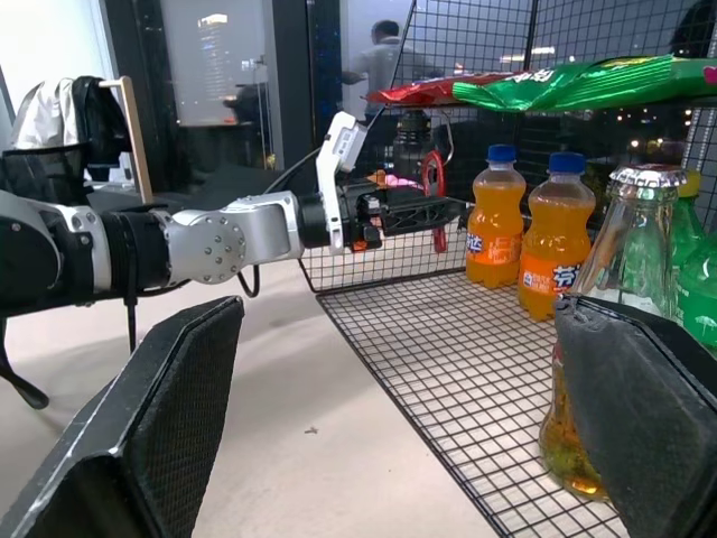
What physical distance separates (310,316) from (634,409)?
394mm

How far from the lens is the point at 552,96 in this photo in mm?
237

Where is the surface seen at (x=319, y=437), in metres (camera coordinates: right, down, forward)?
(-0.023, 0.112, 0.292)

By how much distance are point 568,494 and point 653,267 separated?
0.443 feet

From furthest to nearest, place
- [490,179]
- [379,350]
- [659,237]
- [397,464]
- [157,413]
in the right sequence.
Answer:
[490,179], [379,350], [397,464], [659,237], [157,413]

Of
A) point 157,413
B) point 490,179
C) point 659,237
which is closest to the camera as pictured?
point 157,413

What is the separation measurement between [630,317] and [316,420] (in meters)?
0.259

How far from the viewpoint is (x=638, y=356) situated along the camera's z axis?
72 mm

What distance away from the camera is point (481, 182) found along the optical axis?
0.482 metres

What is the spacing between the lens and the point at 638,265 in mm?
215

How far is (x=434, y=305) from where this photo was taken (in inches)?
18.56

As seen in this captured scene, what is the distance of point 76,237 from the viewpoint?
28.3cm

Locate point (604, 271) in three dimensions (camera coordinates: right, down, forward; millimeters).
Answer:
(127, 2, 224)

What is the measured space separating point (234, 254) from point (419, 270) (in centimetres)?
26.8

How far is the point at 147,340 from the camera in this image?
76mm

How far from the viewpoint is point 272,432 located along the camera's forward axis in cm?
29.7

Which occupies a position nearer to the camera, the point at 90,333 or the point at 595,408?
the point at 595,408

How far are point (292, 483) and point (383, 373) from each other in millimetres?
122

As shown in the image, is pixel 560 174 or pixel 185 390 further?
pixel 560 174

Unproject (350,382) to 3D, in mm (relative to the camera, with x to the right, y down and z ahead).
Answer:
(-3, 90, 346)

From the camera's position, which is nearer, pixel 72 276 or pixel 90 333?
pixel 72 276

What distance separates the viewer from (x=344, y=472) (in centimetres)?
26.6

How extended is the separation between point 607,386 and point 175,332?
7.8cm
